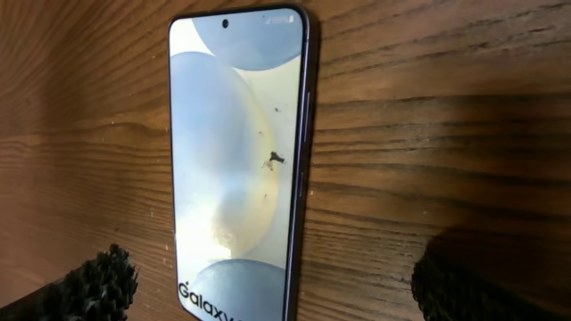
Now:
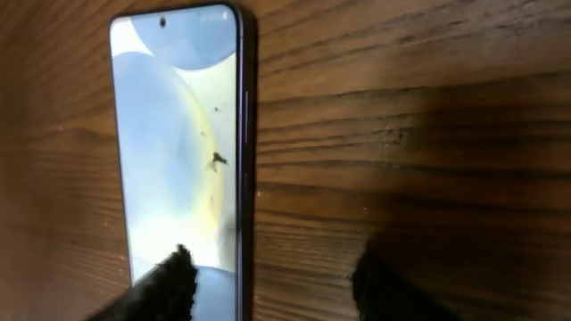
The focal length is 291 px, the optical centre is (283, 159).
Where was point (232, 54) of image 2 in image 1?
[296, 56]
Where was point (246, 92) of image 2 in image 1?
[308, 93]
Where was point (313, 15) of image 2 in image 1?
[381, 20]
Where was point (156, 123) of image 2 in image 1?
[212, 120]
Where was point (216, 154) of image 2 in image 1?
[273, 153]
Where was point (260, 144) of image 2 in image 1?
[316, 144]
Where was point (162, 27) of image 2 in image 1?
[225, 28]
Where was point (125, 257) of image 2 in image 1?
[170, 247]
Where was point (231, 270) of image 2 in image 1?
[280, 265]
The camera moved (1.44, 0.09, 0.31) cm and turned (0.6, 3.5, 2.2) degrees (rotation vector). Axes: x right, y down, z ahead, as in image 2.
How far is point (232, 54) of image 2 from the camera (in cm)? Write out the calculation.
Match in image 1: (296, 56)
Lens distortion: small
With the camera's turn undone = (296, 56) rotated by (-0.6, -3.5, -2.2) degrees = (274, 59)
Parallax in x = 274 - 232 = 42 px
Pixels from centre = 274 - 283 = -9 px
Depth = (focal length * move right - pixels from centre * move ahead) / parallax = (291 * 1.44 - (-9) * 0.31) / 42 = (419.04 - (-2.79)) / 42 = 421.83 / 42 = 10.0 cm
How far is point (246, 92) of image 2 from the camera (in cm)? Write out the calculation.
Match in image 1: (308, 93)
Lens distortion: small
With the camera's turn undone = (308, 93) rotated by (-0.6, -3.5, -2.2) degrees = (288, 96)
Parallax in x = 288 - 246 = 42 px
Pixels from centre = 288 - 283 = 5 px
Depth = (focal length * move right - pixels from centre * move ahead) / parallax = (291 * 1.44 - 5 * 0.31) / 42 = (419.04 - 1.55) / 42 = 417.49 / 42 = 9.9 cm
